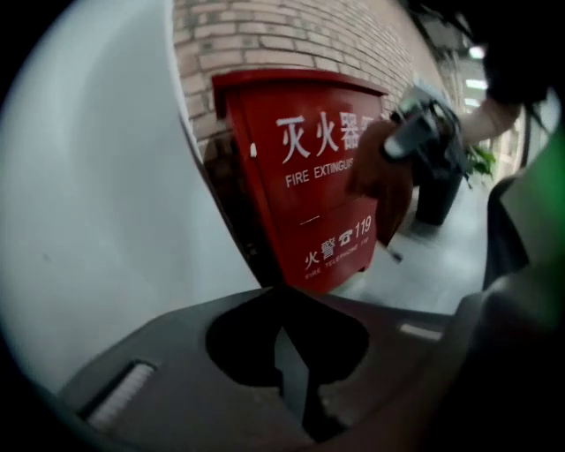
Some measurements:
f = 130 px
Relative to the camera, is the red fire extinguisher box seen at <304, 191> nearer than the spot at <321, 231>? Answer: Yes.
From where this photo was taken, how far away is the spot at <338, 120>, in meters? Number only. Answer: 0.189
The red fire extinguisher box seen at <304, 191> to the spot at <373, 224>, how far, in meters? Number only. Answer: 0.276
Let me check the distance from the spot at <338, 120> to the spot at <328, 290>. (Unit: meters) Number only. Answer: 0.452
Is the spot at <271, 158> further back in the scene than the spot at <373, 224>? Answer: No.
